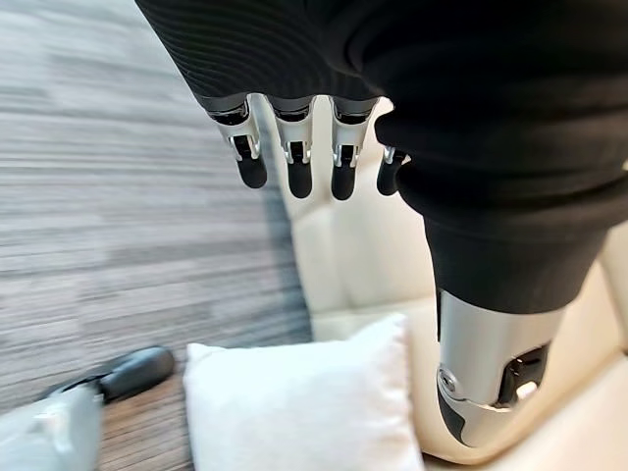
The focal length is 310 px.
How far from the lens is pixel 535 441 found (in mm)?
409

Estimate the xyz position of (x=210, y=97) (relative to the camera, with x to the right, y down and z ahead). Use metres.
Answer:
(-0.035, -0.049, 0.096)

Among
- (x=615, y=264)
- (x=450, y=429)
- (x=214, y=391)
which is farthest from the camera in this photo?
(x=615, y=264)

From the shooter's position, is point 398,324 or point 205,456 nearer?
point 398,324

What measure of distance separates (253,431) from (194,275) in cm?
30.7

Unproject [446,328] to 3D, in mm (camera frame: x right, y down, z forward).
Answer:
(29, 18, 71)

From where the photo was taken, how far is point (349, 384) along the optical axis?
1.191 ft

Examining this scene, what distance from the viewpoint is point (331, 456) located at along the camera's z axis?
36.2cm

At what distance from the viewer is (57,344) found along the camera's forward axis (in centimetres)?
47.0

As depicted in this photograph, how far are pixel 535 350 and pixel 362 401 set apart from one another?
0.33m

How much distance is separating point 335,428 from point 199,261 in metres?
0.40

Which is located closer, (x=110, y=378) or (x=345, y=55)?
(x=345, y=55)

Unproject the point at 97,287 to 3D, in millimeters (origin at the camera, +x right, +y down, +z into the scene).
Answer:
(-376, 60, 515)

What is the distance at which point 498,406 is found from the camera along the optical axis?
7.2 cm

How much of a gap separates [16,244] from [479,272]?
66.1cm

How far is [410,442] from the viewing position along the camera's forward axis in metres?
0.35

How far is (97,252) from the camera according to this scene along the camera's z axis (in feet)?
1.73

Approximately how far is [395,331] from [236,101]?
0.33m

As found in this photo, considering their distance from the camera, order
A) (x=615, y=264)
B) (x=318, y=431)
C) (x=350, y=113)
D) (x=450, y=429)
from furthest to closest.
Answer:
(x=615, y=264) → (x=318, y=431) → (x=350, y=113) → (x=450, y=429)

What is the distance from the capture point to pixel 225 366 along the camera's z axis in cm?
48.7

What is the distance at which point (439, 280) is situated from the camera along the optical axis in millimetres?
66

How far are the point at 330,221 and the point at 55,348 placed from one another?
0.47m

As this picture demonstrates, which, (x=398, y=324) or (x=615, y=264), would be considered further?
(x=615, y=264)
